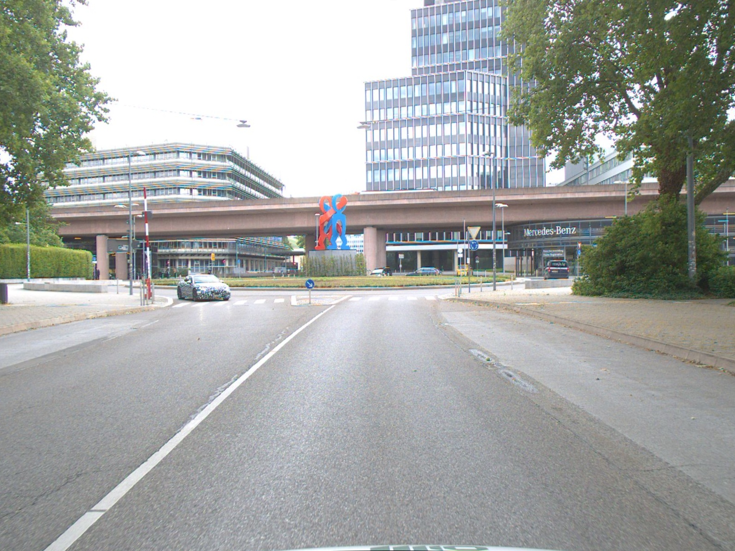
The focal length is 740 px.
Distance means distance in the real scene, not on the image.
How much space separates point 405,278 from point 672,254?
3136 centimetres

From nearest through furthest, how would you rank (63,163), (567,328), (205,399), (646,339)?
(205,399) < (646,339) < (567,328) < (63,163)

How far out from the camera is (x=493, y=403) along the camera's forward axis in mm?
8754

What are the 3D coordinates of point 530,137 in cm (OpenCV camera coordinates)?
(809, -650, 3648)

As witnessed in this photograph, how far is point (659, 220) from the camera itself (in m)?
31.7

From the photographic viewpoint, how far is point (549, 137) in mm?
38736

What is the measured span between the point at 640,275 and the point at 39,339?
2417 centimetres

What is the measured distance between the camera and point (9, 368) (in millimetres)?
13614

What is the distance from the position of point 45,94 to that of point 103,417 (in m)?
21.1

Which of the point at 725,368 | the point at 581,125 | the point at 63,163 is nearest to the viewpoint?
the point at 725,368

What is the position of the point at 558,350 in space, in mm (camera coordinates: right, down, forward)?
(3661, 1373, 14100)

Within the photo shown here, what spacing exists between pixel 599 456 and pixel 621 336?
10.0 meters

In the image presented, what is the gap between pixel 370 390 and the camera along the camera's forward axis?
9.59 metres

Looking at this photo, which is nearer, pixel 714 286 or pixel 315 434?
pixel 315 434

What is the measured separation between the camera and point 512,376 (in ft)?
37.2

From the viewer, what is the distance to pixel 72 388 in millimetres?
10590

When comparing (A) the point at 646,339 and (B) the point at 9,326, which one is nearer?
(A) the point at 646,339

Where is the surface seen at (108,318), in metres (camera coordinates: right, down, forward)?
(-9.53, 1.53, 27.63)

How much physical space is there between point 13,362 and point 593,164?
31293 mm

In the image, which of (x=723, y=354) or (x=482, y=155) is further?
(x=482, y=155)

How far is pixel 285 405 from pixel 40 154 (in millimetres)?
32080

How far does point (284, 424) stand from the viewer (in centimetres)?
758

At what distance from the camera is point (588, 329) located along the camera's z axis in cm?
1805
